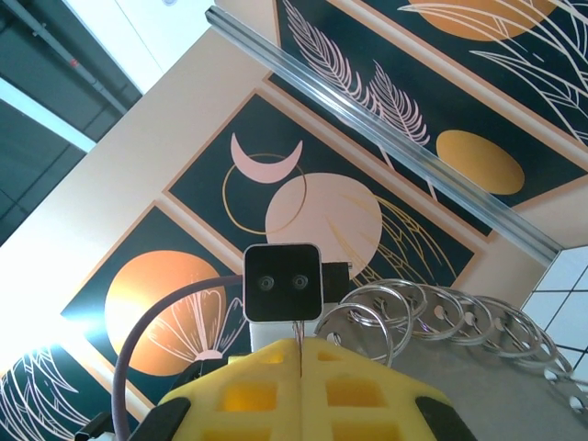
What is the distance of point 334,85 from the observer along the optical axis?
2.658 feet

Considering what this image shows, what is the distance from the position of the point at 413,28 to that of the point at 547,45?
0.18 m

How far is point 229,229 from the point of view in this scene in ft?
2.61

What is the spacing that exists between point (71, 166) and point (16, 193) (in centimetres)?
47.9

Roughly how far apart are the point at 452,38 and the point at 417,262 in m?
0.43

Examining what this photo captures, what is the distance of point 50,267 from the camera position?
78.7cm

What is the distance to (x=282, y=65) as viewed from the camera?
84.2 cm

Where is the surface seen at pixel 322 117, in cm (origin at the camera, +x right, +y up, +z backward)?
(6.5, 24.7, -83.6)

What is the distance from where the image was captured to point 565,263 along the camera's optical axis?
648 mm

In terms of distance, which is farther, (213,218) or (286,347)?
(213,218)

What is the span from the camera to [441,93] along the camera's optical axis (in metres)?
0.60

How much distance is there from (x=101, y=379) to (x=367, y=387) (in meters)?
0.84

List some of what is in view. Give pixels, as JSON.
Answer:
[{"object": "thin wire", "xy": [299, 333]}]

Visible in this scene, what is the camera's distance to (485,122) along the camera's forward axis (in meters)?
0.59

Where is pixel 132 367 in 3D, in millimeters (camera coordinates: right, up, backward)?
(-333, -297, -745)

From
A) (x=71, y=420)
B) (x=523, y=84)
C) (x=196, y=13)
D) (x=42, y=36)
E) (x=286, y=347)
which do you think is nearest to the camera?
(x=286, y=347)

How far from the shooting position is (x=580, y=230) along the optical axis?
2.114 feet

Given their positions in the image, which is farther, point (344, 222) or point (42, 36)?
point (42, 36)
